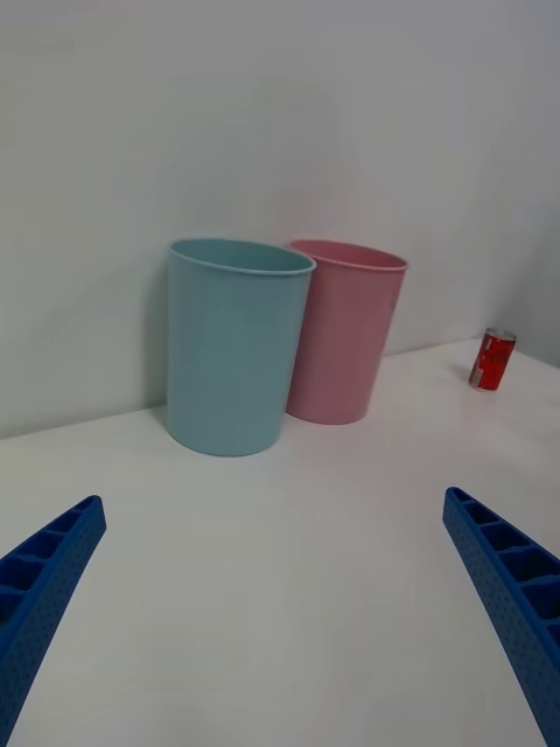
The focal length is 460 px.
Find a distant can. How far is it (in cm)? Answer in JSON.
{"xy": [492, 358], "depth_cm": 79.2}
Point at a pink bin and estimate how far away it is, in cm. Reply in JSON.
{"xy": [345, 333], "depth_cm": 57.7}
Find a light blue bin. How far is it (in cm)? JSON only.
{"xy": [232, 344], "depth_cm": 47.0}
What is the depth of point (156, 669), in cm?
30.1
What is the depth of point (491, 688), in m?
0.328
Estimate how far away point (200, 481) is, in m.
0.487
